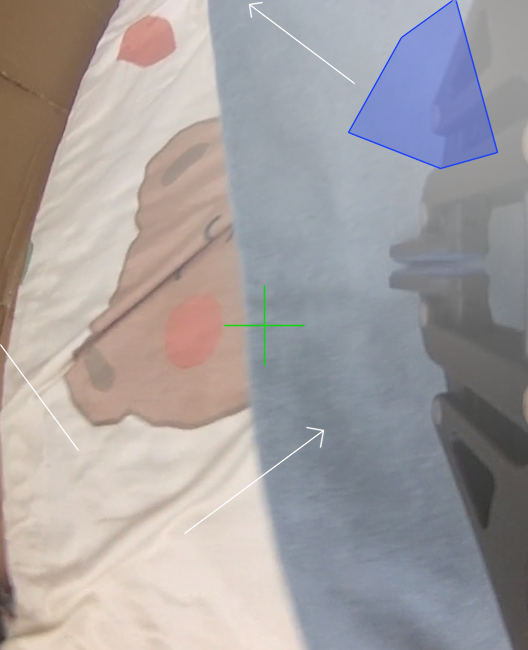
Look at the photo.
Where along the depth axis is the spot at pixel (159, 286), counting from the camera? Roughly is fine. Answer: The spot at pixel (159, 286) sits about 24 cm away.
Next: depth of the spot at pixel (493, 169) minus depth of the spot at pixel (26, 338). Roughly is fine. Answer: -24 cm.
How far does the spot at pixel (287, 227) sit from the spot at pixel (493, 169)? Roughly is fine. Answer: Roughly 11 cm in a straight line.
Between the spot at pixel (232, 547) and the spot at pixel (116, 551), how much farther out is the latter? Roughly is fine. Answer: Around 3 cm, I think.
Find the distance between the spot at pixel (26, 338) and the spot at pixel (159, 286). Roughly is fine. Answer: Close to 14 cm.
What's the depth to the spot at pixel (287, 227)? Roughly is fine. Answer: 17 cm or so.
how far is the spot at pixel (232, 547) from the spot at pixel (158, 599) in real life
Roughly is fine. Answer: Just about 6 cm.
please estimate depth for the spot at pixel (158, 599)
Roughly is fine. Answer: I'd say 20 cm.
